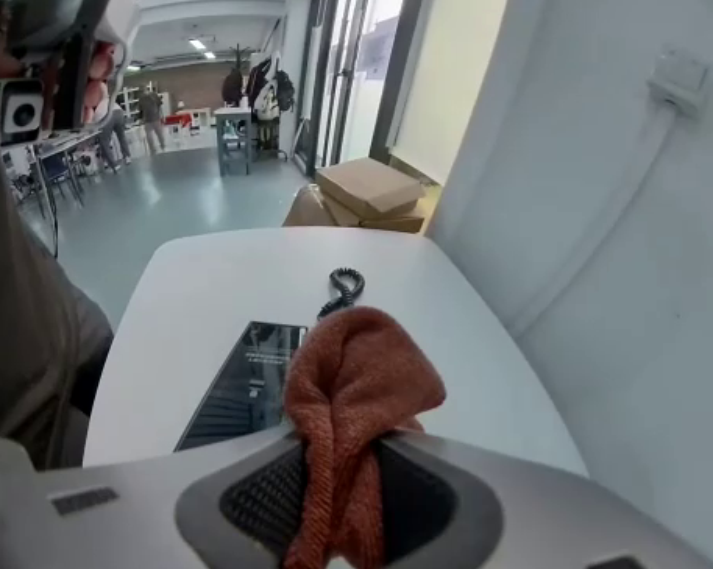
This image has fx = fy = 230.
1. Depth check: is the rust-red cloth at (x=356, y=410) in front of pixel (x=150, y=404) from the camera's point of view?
Yes.
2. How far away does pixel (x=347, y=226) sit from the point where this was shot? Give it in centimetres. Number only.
57
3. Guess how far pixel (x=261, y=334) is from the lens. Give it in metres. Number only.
0.26
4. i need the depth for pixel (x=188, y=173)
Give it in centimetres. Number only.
237
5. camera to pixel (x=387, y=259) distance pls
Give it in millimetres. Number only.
456
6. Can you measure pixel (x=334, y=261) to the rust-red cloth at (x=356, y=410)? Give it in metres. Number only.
0.34
